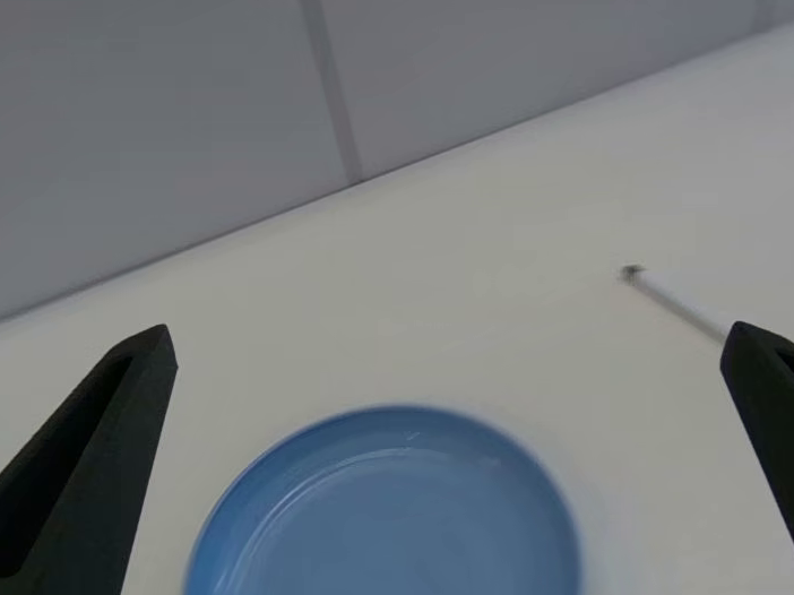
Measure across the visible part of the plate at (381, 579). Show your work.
Actual span ≈ 19.7 cm
Opposite edges: (184, 584), (580, 584)
Apparent span = 580 - 184 = 396 px
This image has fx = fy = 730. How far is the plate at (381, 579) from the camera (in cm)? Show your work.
Distance from the camera = focal length × actual span / apparent span = 730 × 19.7 / 396 = 36.3 cm
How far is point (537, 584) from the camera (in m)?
0.36
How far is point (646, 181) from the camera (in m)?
0.56
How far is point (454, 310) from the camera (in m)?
0.51
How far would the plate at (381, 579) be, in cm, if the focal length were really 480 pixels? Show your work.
Distance from the camera = focal length × actual span / apparent span = 480 × 19.7 / 396 = 23.9 cm
